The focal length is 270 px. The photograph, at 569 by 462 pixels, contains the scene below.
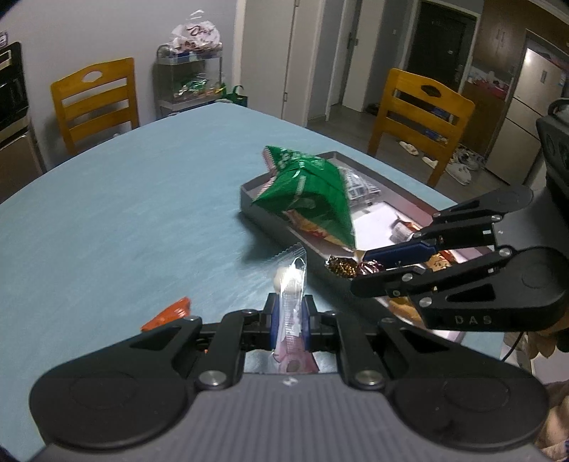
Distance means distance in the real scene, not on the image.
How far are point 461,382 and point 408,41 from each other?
431.9cm

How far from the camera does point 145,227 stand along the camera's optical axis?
0.307 m

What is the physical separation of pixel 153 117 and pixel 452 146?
1.594 metres

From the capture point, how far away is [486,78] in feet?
7.480

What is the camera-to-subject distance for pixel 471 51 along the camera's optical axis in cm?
224.4

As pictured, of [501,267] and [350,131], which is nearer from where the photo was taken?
[501,267]

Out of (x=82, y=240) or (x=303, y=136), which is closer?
(x=82, y=240)

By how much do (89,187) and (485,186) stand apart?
3.189m

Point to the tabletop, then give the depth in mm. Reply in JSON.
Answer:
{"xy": [124, 213], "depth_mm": 323}

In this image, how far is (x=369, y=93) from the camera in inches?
123.86

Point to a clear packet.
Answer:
(292,284)

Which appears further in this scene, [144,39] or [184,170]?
[144,39]

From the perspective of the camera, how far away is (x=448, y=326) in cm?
11.6

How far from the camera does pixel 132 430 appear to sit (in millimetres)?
35

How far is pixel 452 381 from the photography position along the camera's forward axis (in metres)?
0.050

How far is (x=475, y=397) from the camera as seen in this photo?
0.136ft

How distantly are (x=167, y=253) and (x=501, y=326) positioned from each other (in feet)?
1.020

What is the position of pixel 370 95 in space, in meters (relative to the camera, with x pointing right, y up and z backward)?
(1.142, 1.935, -3.174)

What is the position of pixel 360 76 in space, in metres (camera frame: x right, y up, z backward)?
(0.955, 2.101, -2.978)
